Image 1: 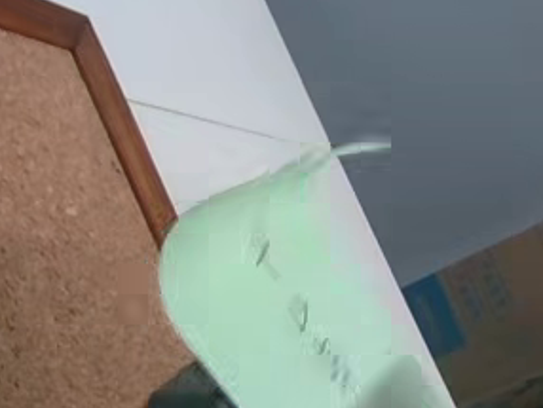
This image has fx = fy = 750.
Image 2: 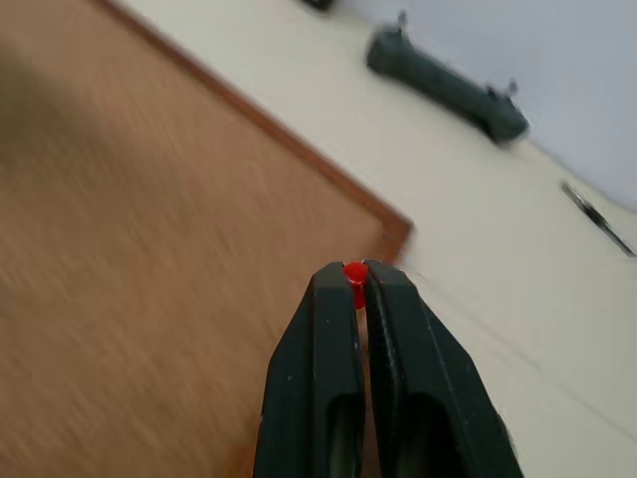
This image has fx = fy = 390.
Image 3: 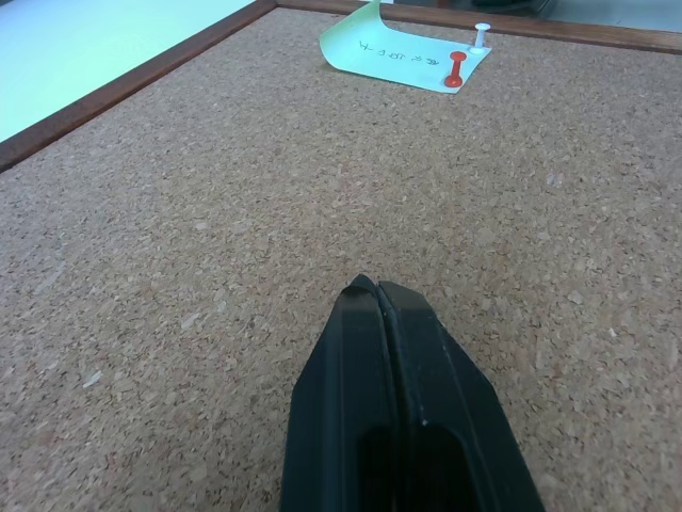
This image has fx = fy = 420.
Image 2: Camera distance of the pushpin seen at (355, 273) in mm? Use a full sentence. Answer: Seen from the camera, the pushpin seen at (355, 273) lies at a depth of 92 mm.
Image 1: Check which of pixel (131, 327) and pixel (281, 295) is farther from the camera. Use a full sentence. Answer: Of pixel (131, 327) and pixel (281, 295), the one sitting further away is pixel (131, 327).
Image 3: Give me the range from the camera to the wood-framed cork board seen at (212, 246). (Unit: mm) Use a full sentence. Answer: The distance between the lens and the wood-framed cork board seen at (212, 246) is 128 mm.
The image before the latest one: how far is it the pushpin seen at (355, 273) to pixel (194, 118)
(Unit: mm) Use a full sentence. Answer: The vector from the pushpin seen at (355, 273) to pixel (194, 118) has a length of 179 mm.
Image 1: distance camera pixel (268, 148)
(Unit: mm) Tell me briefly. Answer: The picture puts pixel (268, 148) at a depth of 447 mm.
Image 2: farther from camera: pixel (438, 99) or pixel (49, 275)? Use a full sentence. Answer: Of pixel (438, 99) and pixel (49, 275), the camera is farther from pixel (438, 99).
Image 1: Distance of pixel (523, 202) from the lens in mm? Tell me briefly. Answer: Pixel (523, 202) appears at a camera distance of 794 mm.
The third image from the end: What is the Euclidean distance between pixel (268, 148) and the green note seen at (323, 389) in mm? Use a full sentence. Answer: From pixel (268, 148) to the green note seen at (323, 389) it is 350 mm.
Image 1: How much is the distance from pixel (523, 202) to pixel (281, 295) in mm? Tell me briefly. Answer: The Euclidean distance from pixel (523, 202) to pixel (281, 295) measures 751 mm.
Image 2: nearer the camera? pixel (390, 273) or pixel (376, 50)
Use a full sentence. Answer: Between pixel (390, 273) and pixel (376, 50), the one more in the foreground is pixel (390, 273).
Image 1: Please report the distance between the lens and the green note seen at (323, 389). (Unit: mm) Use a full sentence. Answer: The estimated depth of the green note seen at (323, 389) from the camera is 101 mm.
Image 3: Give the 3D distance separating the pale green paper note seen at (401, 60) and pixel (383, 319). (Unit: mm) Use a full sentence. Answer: The pale green paper note seen at (401, 60) and pixel (383, 319) sit about 160 mm from each other.
